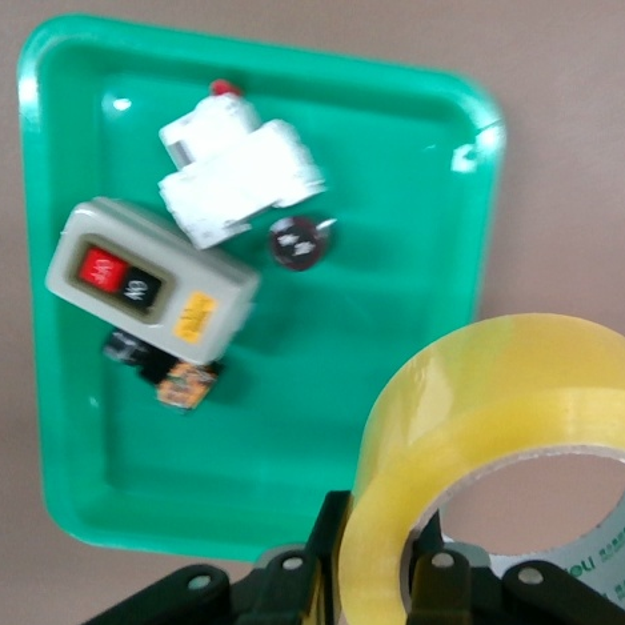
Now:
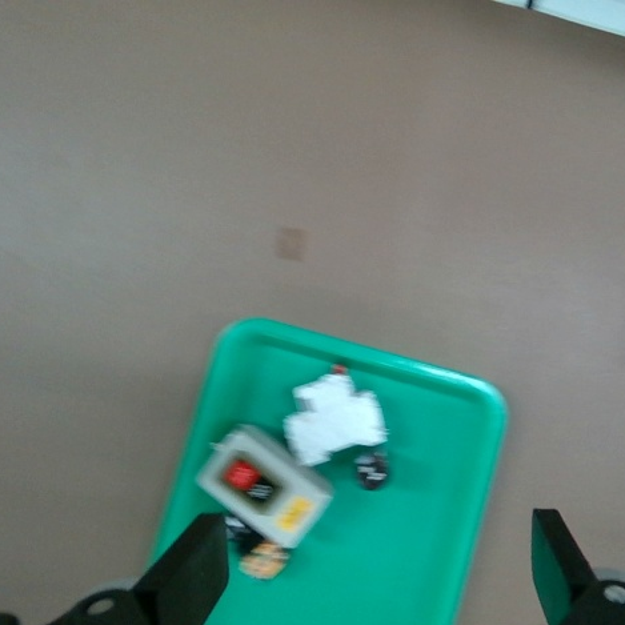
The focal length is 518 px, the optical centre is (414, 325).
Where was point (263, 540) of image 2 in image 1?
[174, 358]
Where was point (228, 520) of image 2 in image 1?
[119, 337]
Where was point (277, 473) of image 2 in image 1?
[154, 262]
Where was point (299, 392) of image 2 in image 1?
[169, 135]
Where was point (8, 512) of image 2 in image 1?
out of view
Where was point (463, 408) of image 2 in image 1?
[436, 137]
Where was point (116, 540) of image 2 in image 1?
[1, 378]
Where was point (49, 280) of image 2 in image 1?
out of view
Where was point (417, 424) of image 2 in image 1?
[370, 171]
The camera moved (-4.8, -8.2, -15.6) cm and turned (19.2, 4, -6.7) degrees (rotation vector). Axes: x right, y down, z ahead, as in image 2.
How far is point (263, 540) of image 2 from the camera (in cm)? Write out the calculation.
Match in image 1: (174, 358)
Lens distortion: small
Corrected for the turn = (174, 358) rotated by (-19.2, -4, 6.7) degrees = (95, 513)
Parallax in x = 95 - 263 = -168 px
Pixels from centre = 95 - 414 = -319 px
Depth = (focal length * move right - pixels from centre * move ahead) / parallax = (518 * (-4.8) - (-319) * (-15.6)) / (-168) = (-2486.4 - 4976.4) / (-168) = -7462.8 / (-168) = 44.4 cm
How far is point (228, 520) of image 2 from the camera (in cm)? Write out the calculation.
Match in image 1: (119, 337)
Lens distortion: small
Corrected for the turn = (119, 337) rotated by (-19.2, -4, 6.7) degrees = (40, 481)
Parallax in x = 40 - 228 = -188 px
Pixels from centre = 40 - 414 = -374 px
Depth = (focal length * move right - pixels from centre * move ahead) / parallax = (518 * (-4.8) - (-374) * (-15.6)) / (-188) = (-2486.4 - 5834.4) / (-188) = -8320.8 / (-188) = 44.3 cm
